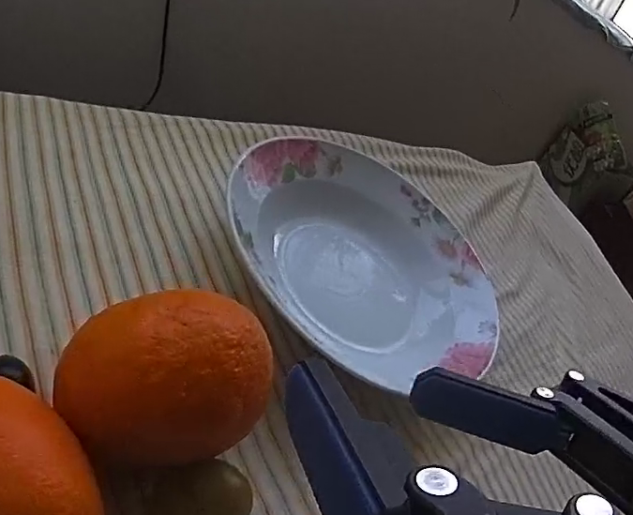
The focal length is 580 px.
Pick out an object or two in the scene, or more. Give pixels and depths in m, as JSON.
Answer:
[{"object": "green-brown fruit", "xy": [207, 501], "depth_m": 0.177}]

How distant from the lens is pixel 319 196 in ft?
1.15

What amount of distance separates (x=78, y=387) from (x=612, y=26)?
1.05 meters

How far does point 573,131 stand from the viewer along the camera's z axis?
96.9 centimetres

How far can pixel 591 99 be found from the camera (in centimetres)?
95.8

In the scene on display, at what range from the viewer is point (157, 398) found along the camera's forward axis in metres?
0.16

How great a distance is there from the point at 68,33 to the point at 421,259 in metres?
0.37

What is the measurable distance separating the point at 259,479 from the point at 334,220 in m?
0.18

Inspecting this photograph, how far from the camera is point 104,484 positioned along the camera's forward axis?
0.18 m

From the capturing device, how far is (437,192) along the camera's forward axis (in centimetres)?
47.2

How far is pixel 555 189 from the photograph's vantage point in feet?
3.28

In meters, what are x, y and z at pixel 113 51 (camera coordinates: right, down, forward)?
(-0.186, -0.198, 0.501)

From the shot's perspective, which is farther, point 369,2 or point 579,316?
point 369,2

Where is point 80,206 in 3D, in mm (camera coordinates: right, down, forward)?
(-114, -24, 263)

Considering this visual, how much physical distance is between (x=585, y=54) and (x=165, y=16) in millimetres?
701

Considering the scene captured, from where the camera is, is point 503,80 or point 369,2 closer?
point 369,2

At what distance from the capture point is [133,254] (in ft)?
0.87

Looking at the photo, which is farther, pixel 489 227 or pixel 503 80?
pixel 503 80
